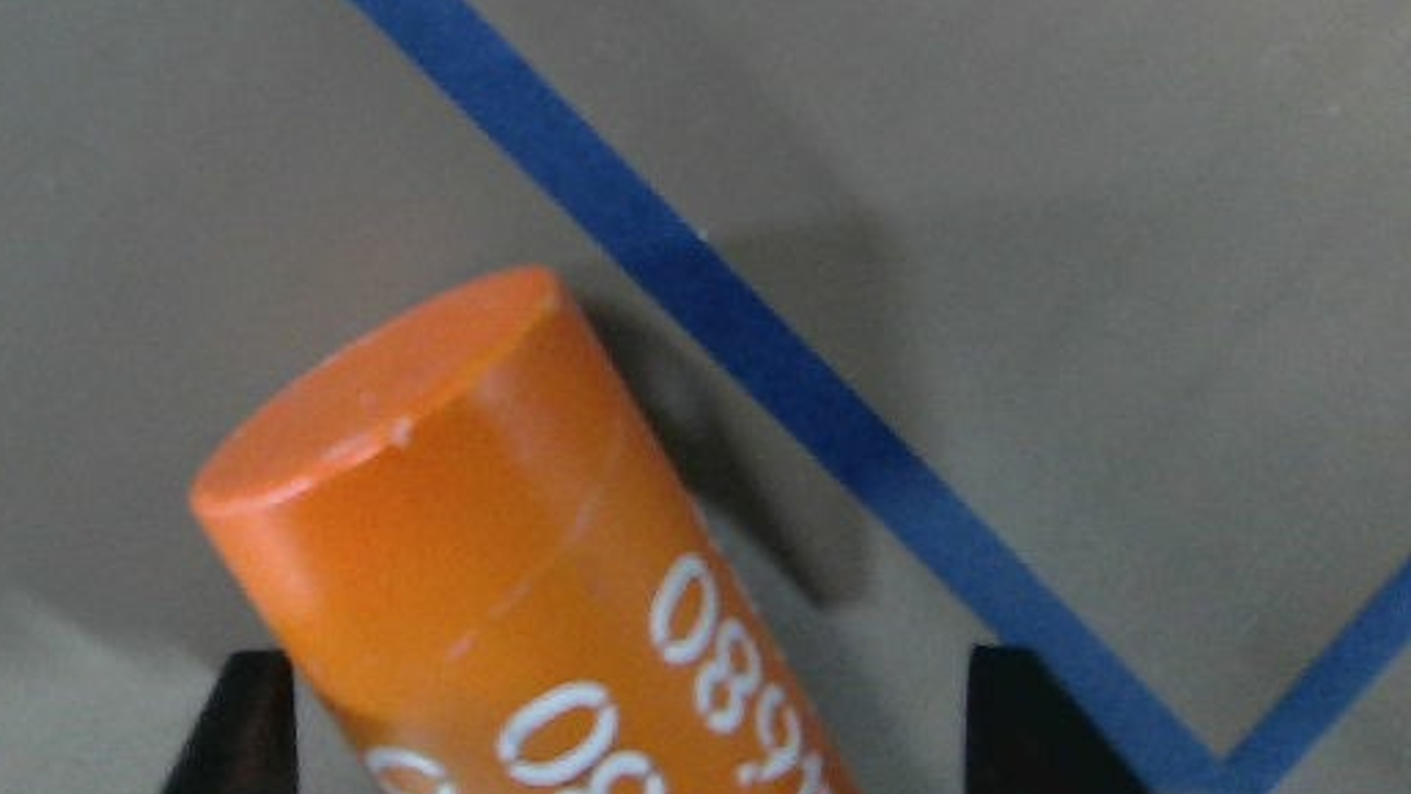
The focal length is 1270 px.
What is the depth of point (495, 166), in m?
0.16
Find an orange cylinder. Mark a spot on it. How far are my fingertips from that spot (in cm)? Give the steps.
Where the fingertips would meet: pixel (637, 678), depth ≈ 16.0 cm
Orange cylinder: pixel (533, 655), depth ≈ 12.1 cm
Ahead = object depth − fingertip depth = 12.1 − 16.0 = -3.9 cm
Right of the fingertips ≈ -1.3 cm
Down from the fingertips ≈ -1.7 cm
Distance = √(ahead² + right² + down²) = √((-3.9)² + (-1.3)² + (-1.7)²) = 4.4 cm
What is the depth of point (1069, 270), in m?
0.17
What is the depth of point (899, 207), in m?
0.17
